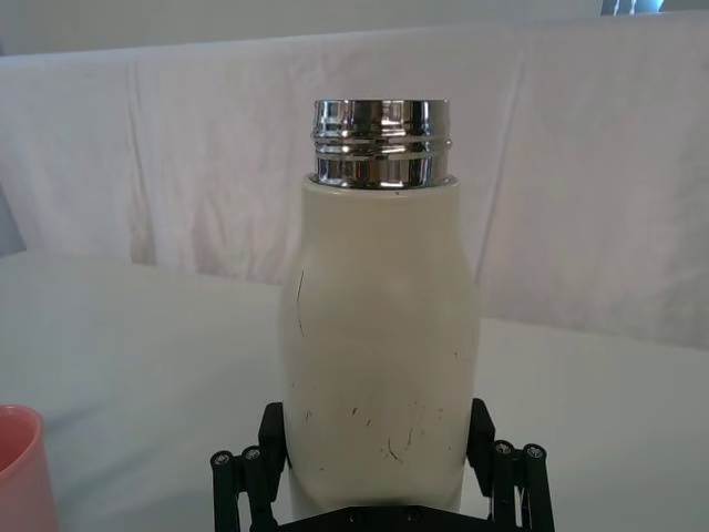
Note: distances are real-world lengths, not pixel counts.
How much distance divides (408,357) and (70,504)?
261 mm

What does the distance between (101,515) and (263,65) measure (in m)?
0.51

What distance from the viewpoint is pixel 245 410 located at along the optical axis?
1.130ft

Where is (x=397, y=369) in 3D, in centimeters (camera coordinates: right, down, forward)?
(1.1, 2.8, 12.4)

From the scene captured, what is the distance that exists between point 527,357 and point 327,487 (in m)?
0.33

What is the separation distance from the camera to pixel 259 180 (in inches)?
23.96

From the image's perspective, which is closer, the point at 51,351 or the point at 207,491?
the point at 207,491

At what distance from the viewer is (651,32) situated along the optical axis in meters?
0.41

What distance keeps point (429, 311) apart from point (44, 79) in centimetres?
81.9

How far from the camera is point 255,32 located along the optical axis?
2.638ft

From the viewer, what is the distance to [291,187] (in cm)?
59.5

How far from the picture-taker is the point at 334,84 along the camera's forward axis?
0.53 meters

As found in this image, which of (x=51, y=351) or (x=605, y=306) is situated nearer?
(x=51, y=351)

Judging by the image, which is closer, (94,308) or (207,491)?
(207,491)

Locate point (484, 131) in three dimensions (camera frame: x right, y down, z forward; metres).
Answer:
(0.138, -0.155, 0.477)

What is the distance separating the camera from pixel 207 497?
266 millimetres

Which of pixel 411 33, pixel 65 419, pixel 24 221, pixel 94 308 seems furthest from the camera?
pixel 24 221

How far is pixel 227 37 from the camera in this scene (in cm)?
82.6

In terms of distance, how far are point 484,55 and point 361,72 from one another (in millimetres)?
140

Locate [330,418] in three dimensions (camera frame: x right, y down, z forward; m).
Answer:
(-0.008, 0.045, 0.134)

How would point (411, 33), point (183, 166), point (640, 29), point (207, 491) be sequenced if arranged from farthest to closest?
1. point (183, 166)
2. point (411, 33)
3. point (640, 29)
4. point (207, 491)

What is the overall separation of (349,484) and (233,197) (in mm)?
555

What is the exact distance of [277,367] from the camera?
1.315 ft
